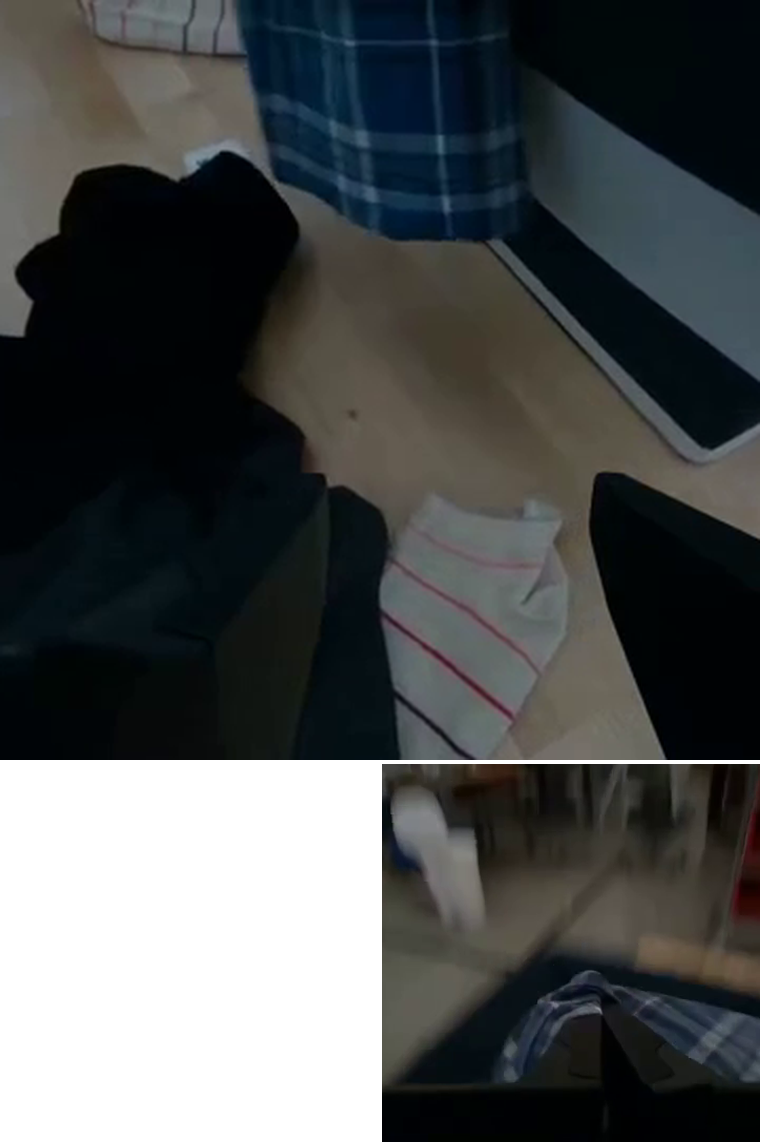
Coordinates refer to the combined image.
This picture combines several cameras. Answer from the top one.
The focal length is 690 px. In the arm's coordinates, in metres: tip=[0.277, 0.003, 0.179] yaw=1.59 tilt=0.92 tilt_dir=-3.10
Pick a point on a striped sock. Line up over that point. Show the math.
Striped sock: at (473, 614)
Spot straight below the gripper: (435, 682)
Offset right in the picture ≈ 0.015 m
Offset up in the picture ≈ 0.024 m
Picture right, in the arm's axes = (cos(yaw), sin(yaw)) = (cos(1.59), sin(1.59)) = (-0.019, 1.000)
Picture up, in the arm's axes = (-sin(yaw), cos(yaw)) = (-1.000, -0.019)
Move = offset right * picture right + offset up * picture up = 0.015 * (-0.019, 1.000) + 0.024 * (-1.000, -0.019) = (-0.024, 0.015) m
New position = tip + move = (0.277, 0.003) + (-0.024, 0.015) = (0.253, 0.018) m
Distance to move = sqrt((-0.024)^2 + 0.015^2) = 0.028 m
Lined up to begin with (within 0.02 m)? 0.028 >= 0.02, so no
